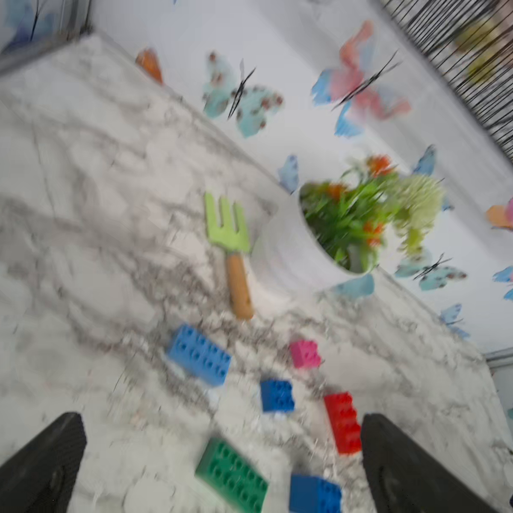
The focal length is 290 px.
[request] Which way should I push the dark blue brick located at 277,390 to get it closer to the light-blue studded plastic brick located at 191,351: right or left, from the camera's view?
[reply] left
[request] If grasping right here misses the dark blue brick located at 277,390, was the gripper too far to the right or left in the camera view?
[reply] left
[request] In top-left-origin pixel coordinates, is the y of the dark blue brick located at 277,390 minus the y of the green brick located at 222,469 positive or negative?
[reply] negative
